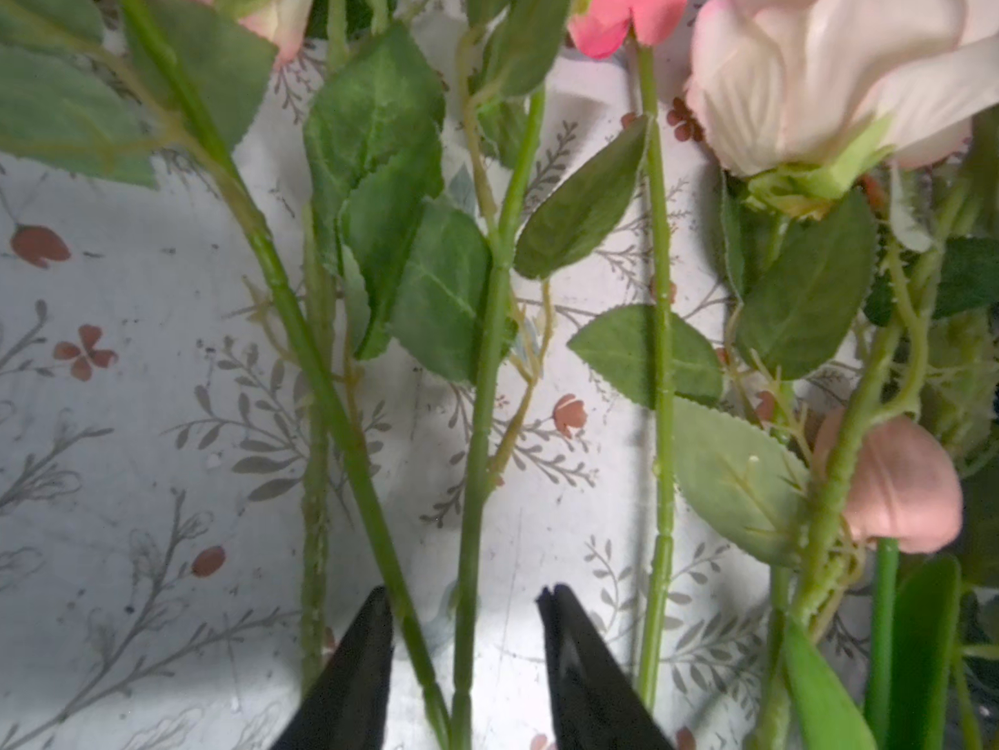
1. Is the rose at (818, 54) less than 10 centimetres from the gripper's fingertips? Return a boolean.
false
